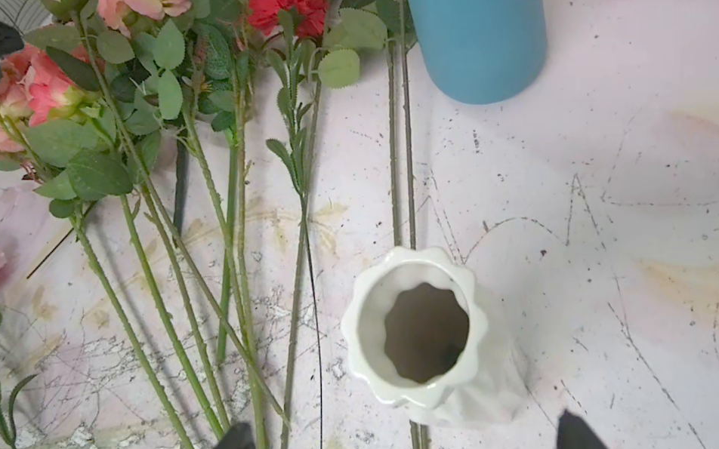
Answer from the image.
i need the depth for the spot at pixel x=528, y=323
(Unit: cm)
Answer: Somewhere near 33.4 cm.
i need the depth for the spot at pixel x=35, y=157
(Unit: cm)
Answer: Somewhere near 50.3 cm.
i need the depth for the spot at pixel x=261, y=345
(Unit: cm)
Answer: Somewhere near 39.6 cm.
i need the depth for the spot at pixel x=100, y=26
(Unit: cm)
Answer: Somewhere near 47.0 cm.
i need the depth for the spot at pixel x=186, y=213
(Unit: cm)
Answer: Somewhere near 46.4 cm.
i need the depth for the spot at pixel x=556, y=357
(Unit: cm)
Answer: Somewhere near 32.1 cm.
